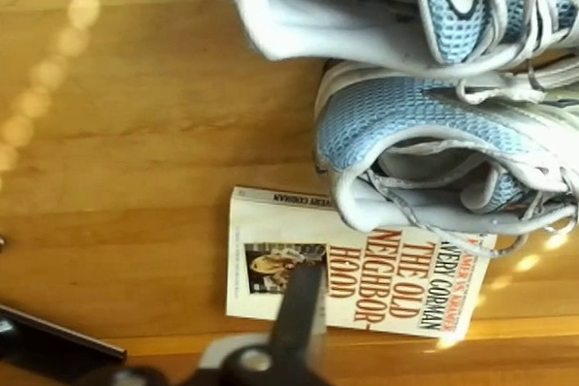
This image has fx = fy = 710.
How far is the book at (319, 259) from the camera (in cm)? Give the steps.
Real size ≈ 17.7 cm
Edge pixels: (229, 250), (483, 277)
Size in pixels = √((483 − 229)² + (277 − 250)²) = 255 px
Depth = focal length × real size / size in pixels = 710 × 17.7 / 255 = 49.3 cm
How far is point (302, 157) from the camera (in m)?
0.455
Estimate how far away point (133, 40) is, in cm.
40.2
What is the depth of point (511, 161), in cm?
32.8
